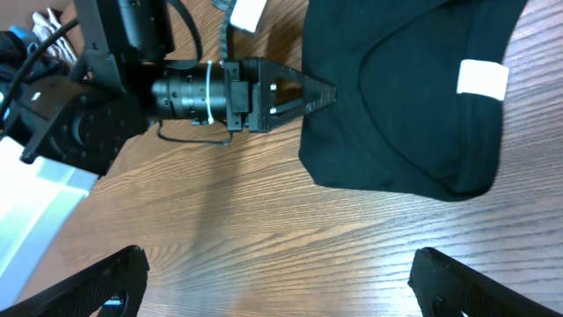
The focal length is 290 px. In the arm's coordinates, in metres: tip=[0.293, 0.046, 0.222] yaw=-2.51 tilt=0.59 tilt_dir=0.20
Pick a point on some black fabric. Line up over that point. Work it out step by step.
Black fabric: at (405, 136)
Spot straight below the gripper: (396, 156)
Error right in the image ≈ 0.006 m
Error up in the image ≈ 0.019 m
Image right, in the arm's axes = (cos(yaw), sin(yaw)) = (cos(-2.51), sin(-2.51)) = (-0.807, -0.590)
Image up, in the arm's axes = (-sin(yaw), cos(yaw)) = (0.590, -0.807)
Move = error right × image right + error up × image up = 0.006 × (-0.807, -0.590) + 0.019 × (0.590, -0.807) = (0.006, -0.019) m
Goal = tip + move = (0.293, 0.046) + (0.006, -0.019) = (0.299, 0.027) m
Length of the move = √(0.006² + (-0.019)²) = 0.01992 m
Lined up before the move (within 0.02 m)? 0.01992 < 0.02, so yes
